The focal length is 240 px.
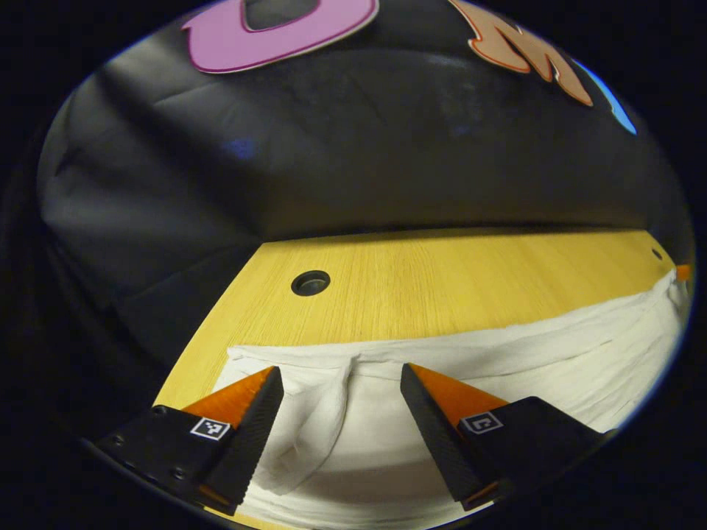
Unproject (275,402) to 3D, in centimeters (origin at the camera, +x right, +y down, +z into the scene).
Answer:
(-4.3, 8.7, 10.5)

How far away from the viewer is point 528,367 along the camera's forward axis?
0.151 meters

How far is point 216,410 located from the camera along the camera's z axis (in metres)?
0.067

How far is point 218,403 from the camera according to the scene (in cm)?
7.3

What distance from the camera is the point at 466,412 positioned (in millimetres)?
67

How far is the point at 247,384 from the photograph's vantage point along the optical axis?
9.9 cm

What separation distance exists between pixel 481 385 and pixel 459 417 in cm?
12.5

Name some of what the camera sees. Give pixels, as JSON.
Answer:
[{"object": "white trousers", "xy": [496, 383]}, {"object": "table", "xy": [444, 280]}]

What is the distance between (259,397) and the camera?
0.287 ft

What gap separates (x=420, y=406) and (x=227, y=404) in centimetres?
9.0

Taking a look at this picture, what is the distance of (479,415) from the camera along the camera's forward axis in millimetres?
59

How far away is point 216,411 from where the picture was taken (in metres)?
0.066

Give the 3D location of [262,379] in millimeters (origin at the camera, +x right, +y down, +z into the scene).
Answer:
(-49, 71, 107)
